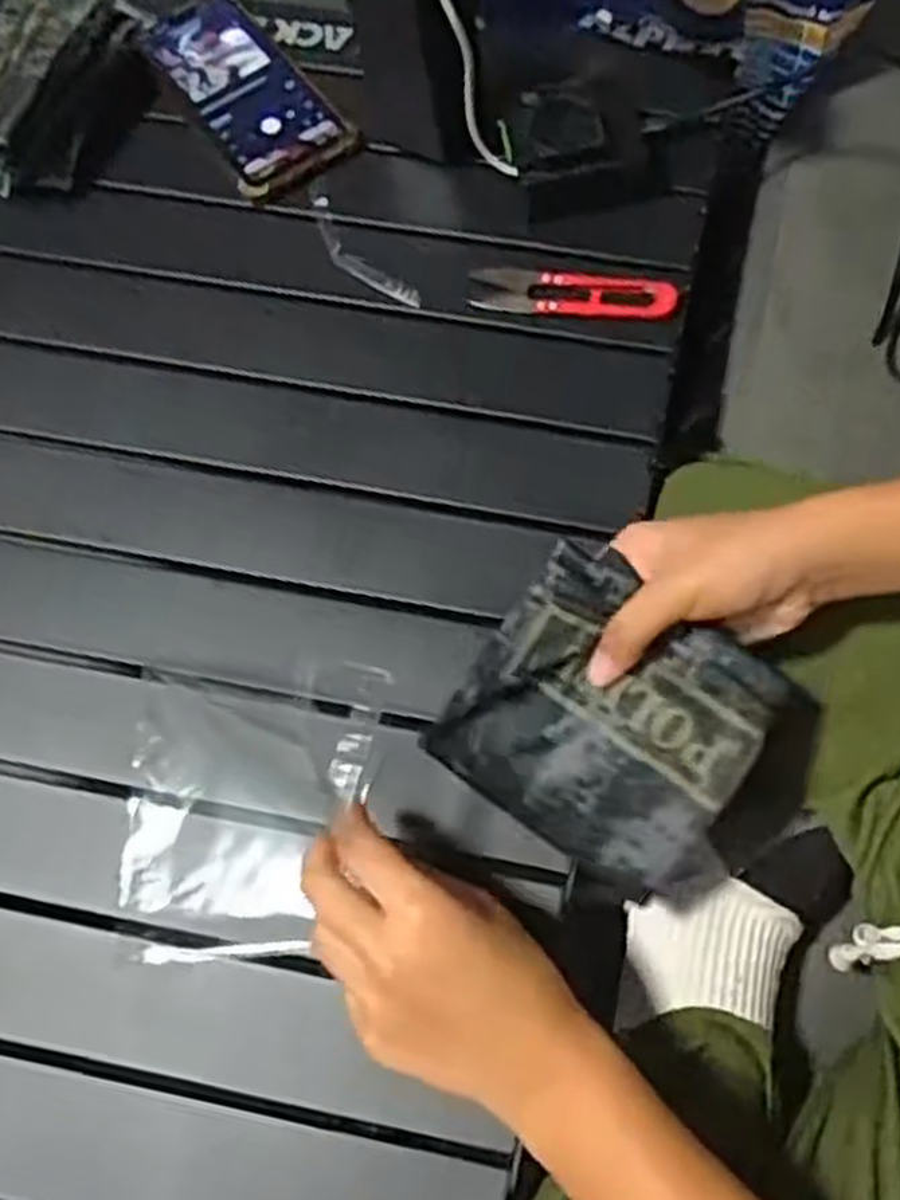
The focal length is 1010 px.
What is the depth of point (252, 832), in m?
0.462
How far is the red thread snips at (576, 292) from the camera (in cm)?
58.0
